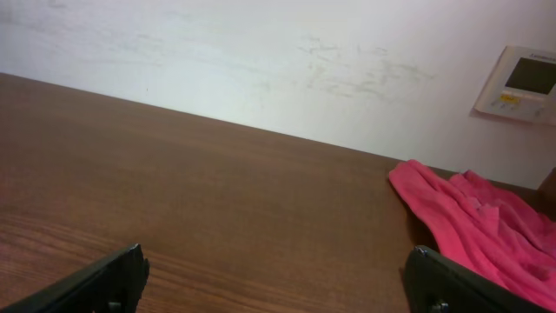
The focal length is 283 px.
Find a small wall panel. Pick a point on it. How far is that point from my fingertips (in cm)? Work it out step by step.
Where the fingertips would meet: at (274, 259), depth ≈ 9.5 cm
Small wall panel: at (522, 82), depth ≈ 51.7 cm
Forward = object depth − fingertip depth = 51.7 − 9.5 = 42.2 cm
Right of the fingertips ≈ 45.6 cm
Down from the fingertips ≈ -17.0 cm
Distance = √(forward² + right² + down²) = √(42.2² + 45.6² + (-17.0)²) = 64.4 cm
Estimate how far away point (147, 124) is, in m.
0.552
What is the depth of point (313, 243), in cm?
35.0
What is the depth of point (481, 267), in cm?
32.4
